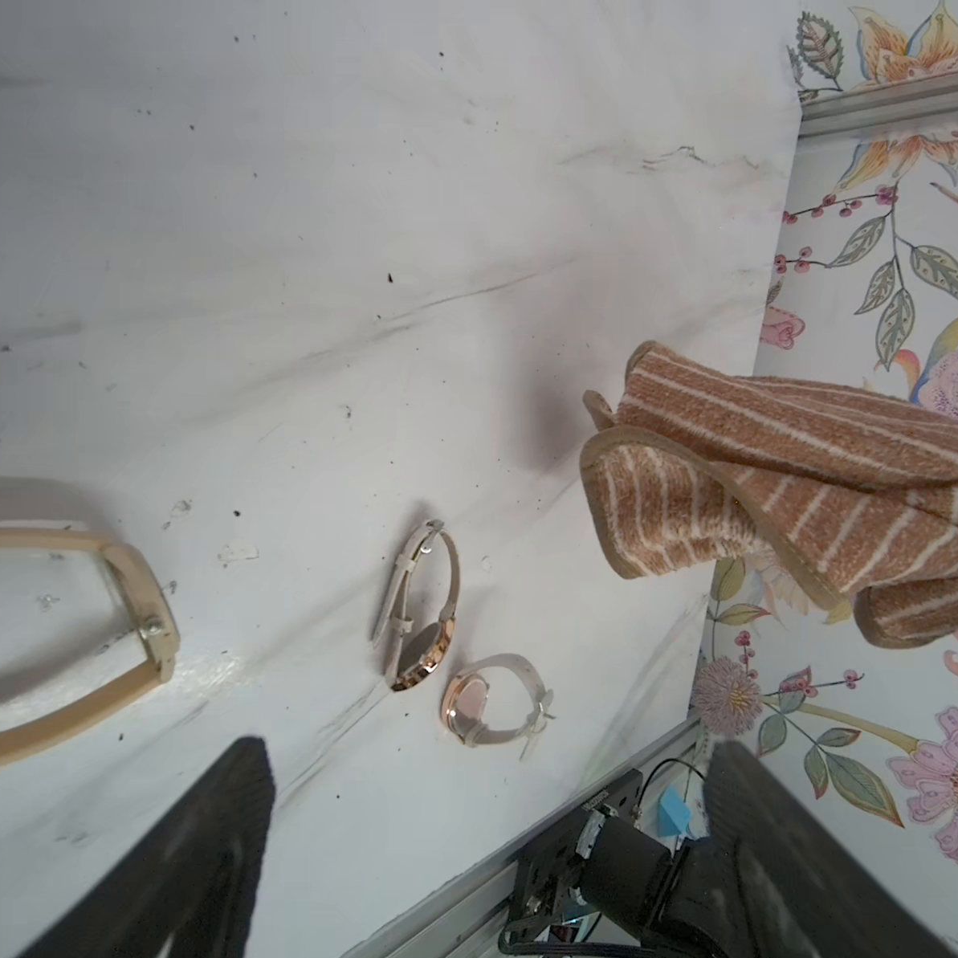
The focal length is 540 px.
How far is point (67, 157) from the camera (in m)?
0.13
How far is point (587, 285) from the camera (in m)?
0.33
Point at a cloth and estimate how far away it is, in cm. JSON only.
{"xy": [829, 476], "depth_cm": 20.4}
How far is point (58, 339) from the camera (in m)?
0.14
